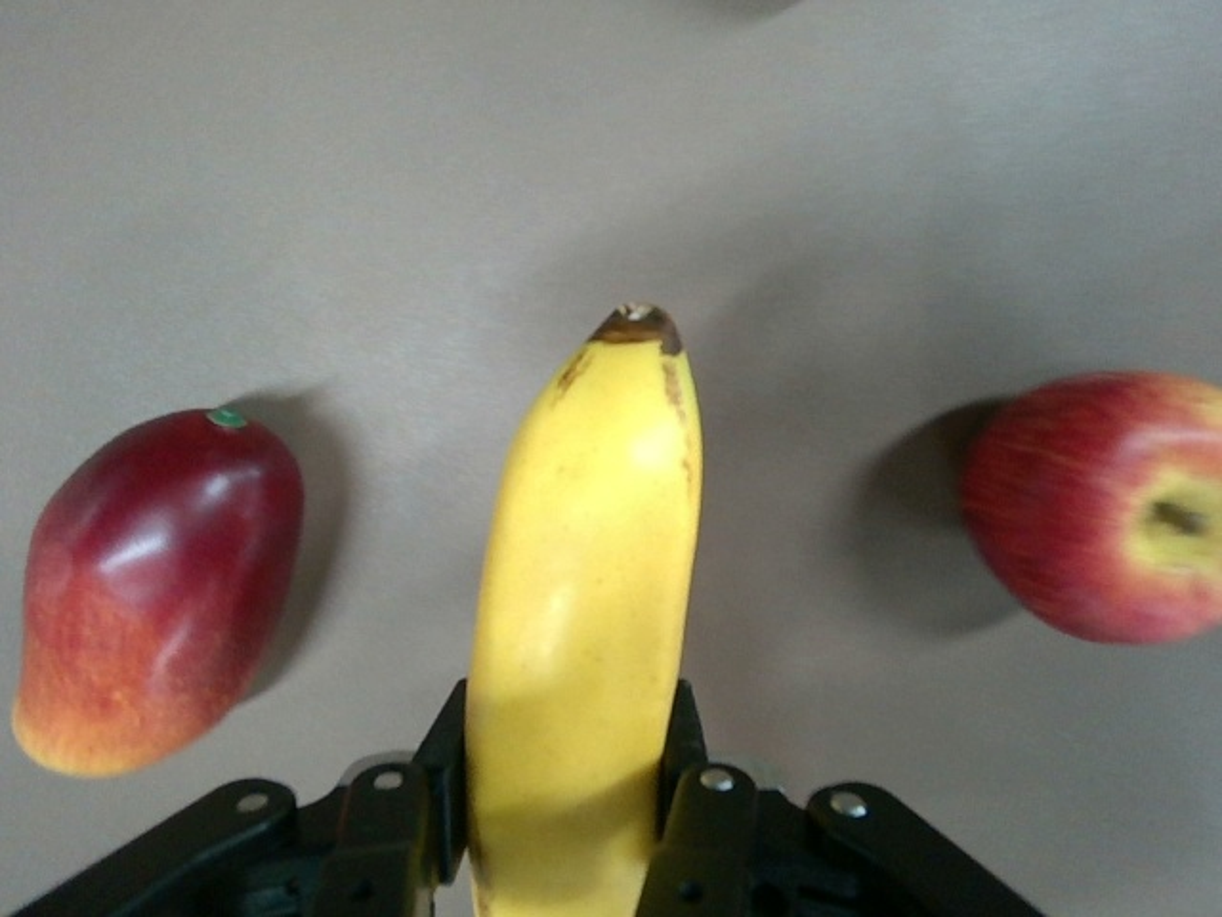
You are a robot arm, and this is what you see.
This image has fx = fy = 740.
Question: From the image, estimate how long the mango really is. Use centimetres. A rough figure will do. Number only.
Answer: 11

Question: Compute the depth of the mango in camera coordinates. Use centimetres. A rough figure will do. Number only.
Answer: 20

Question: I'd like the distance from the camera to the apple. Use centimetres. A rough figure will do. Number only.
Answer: 18

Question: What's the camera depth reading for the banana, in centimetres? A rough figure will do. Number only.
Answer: 12

